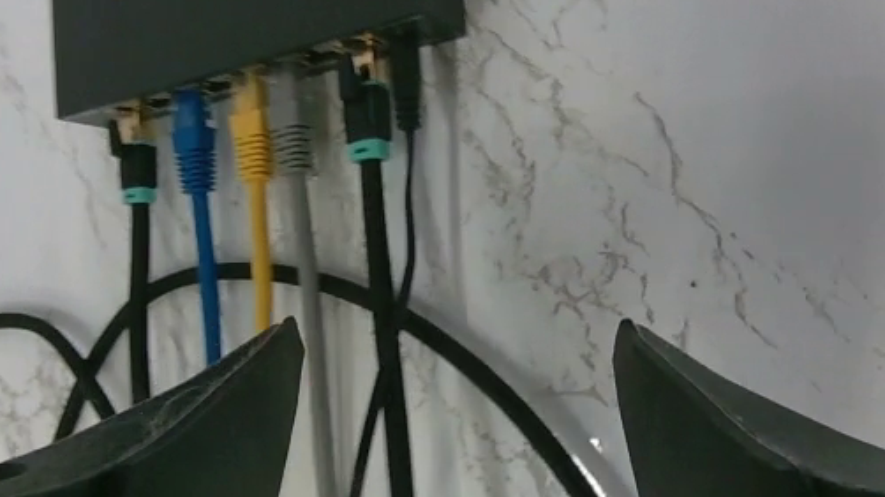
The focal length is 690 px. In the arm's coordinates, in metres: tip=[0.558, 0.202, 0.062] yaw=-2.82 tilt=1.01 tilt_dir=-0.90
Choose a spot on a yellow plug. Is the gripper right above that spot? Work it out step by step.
Yellow plug: pixel (249, 111)
Where the gripper would land: (535, 330)
Error right in the image ≈ -0.087 m
Error up in the image ≈ 0.067 m
Image right, in the arm's axes = (cos(yaw), sin(yaw)) = (cos(-2.82), sin(-2.82)) = (-0.949, -0.316)
Image up, in the arm's axes = (-sin(yaw), cos(yaw)) = (0.316, -0.949)
Move = error right × image right + error up × image up = -0.087 × (-0.949, -0.316) + 0.067 × (0.316, -0.949) = (0.104, -0.036) m
New position = tip + move = (0.558, 0.202) + (0.104, -0.036) = (0.662, 0.166) m
Distance to move = √(0.104² + (-0.036)²) = 0.110 m
Lined up (within 0.02 m)? 0.110 ≥ 0.02, so no
